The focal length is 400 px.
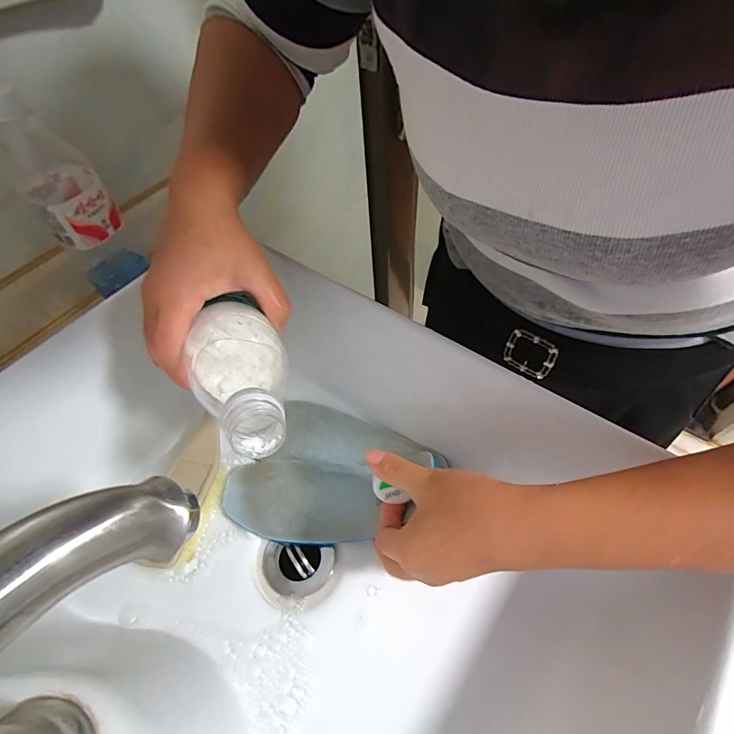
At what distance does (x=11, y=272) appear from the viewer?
1.539 feet

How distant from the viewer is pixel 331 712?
0.820 ft

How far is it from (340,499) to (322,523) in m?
0.024

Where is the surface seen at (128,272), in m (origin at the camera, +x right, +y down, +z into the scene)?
(-0.273, -0.104, 0.481)

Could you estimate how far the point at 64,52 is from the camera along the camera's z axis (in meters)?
0.458

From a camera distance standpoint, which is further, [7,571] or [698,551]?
[698,551]

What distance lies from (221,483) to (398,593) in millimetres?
180

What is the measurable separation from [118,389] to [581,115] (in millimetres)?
374

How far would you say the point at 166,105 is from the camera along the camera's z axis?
53.7 cm

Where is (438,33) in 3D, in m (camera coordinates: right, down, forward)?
(0.033, -0.151, 0.196)

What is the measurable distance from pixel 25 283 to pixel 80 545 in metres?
0.489

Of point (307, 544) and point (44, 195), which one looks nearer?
point (307, 544)

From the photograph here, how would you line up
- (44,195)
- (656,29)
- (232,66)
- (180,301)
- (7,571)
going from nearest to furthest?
(7,571), (656,29), (180,301), (232,66), (44,195)

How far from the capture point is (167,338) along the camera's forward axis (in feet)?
0.846

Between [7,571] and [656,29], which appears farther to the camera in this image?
[656,29]

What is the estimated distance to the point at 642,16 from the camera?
0.142 meters

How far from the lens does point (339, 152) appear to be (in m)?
0.884

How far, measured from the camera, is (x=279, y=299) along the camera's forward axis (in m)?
0.290

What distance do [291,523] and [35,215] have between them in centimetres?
43.5

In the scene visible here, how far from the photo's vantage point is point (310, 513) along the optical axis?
0.323 m

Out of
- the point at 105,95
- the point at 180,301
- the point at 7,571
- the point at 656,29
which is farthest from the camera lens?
the point at 105,95

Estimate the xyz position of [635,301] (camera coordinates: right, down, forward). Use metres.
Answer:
(0.174, -0.041, 0.255)

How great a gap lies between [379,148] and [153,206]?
1.014ft
